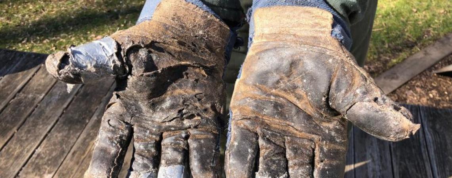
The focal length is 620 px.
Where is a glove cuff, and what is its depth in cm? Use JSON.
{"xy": [295, 27], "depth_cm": 73.1}
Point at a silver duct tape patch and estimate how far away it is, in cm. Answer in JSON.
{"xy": [94, 54], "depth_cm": 71.8}
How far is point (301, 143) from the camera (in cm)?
68.8
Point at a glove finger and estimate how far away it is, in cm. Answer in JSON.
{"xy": [368, 105], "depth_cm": 64.5}
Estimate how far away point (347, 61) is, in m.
0.68
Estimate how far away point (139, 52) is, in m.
0.74
